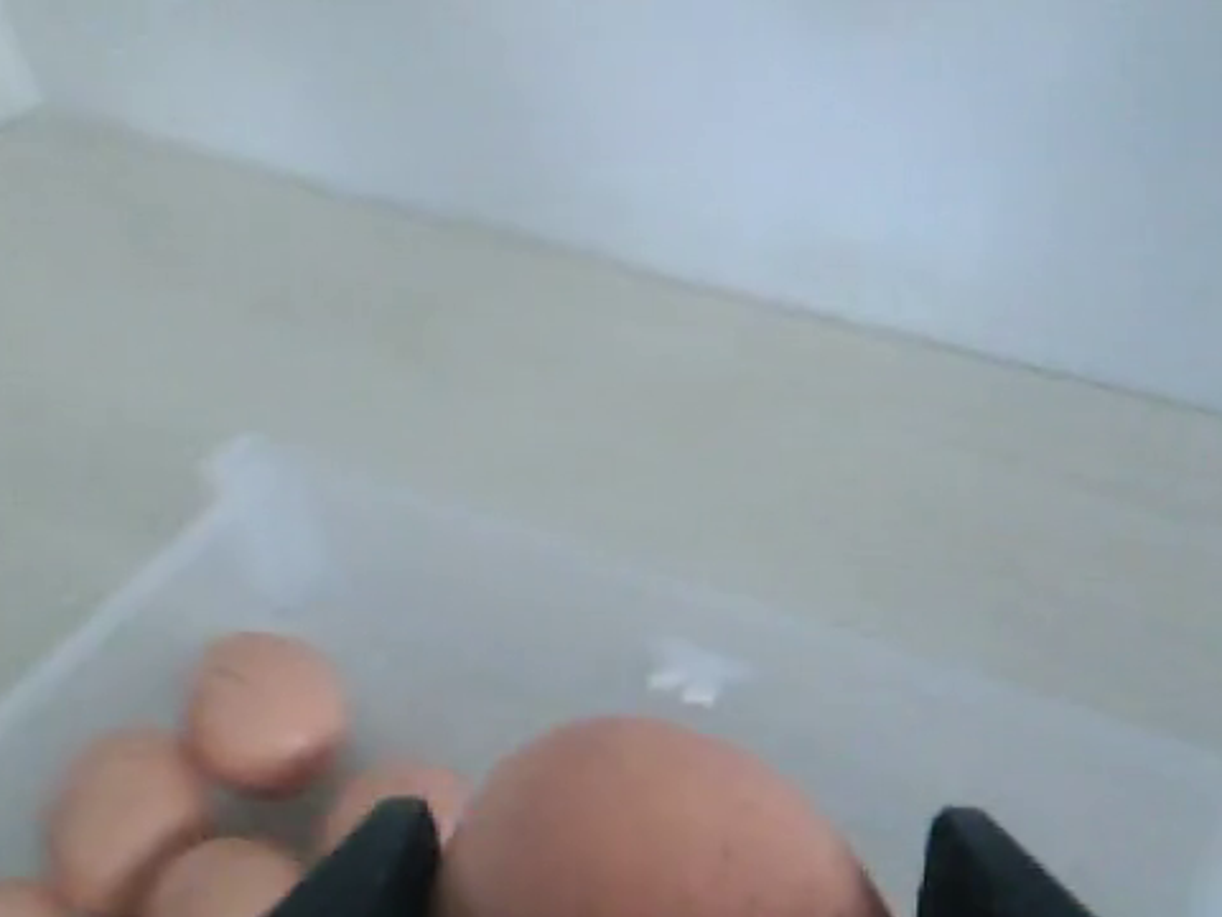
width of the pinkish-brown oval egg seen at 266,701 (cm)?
4 centimetres

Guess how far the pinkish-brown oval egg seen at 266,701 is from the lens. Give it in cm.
37 centimetres

